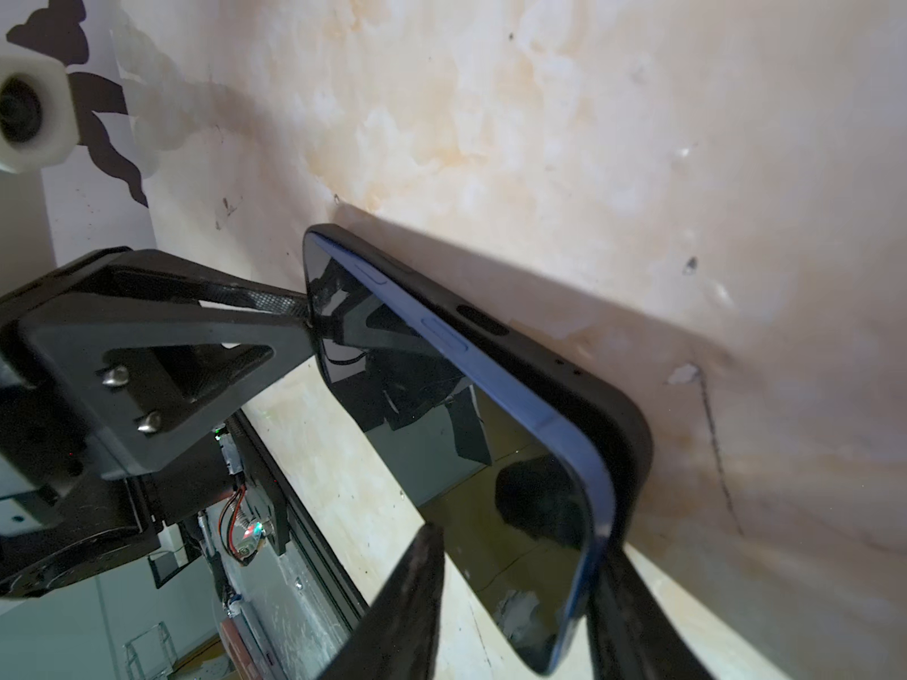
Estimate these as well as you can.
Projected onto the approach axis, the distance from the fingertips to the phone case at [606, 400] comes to 0.007 m.
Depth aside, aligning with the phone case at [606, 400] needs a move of 0.023 m to the right and 0.035 m up.
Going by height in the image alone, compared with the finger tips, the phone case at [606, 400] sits higher.
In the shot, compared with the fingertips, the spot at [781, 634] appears lower.
